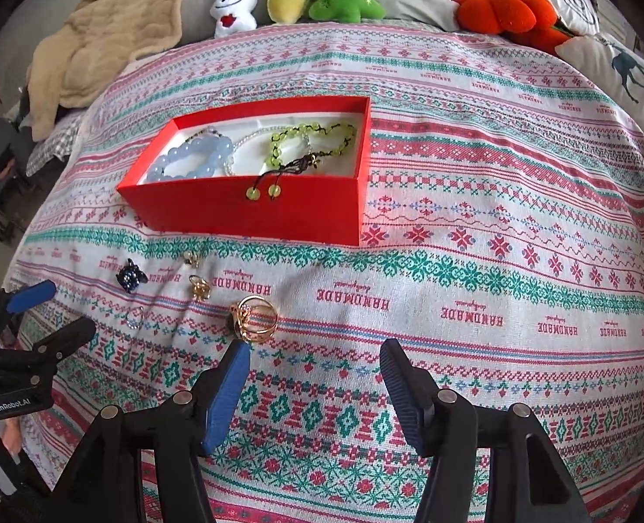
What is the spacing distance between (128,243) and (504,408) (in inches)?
11.66

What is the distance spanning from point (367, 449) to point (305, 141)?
0.618 ft

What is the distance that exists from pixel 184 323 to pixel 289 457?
103 mm

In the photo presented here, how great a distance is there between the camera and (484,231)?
152 mm

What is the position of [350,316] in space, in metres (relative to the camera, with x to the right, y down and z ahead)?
(0.015, 0.030, 0.143)

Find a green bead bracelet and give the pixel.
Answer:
(311,140)

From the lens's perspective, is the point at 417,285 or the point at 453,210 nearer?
the point at 417,285

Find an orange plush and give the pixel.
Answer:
[499, 13]

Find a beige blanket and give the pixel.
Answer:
(98, 47)

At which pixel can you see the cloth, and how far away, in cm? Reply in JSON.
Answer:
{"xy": [455, 287], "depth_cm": 14.2}

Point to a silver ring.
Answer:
(137, 319)

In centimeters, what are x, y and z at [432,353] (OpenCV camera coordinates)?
(6.0, 4.9, 13.0)

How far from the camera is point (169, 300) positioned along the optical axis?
6.44 inches

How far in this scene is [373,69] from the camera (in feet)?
0.906

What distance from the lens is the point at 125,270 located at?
0.167 meters

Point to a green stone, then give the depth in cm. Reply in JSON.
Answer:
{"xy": [255, 317], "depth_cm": 15.5}

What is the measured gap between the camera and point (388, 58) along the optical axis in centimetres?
28.0

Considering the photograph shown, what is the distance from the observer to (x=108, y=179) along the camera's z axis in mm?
233

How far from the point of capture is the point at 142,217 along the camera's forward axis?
18.4 centimetres

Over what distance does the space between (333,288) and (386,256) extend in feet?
0.116

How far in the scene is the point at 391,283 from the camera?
14.5 centimetres

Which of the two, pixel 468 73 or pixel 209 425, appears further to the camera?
pixel 468 73

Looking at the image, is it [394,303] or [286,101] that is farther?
[286,101]
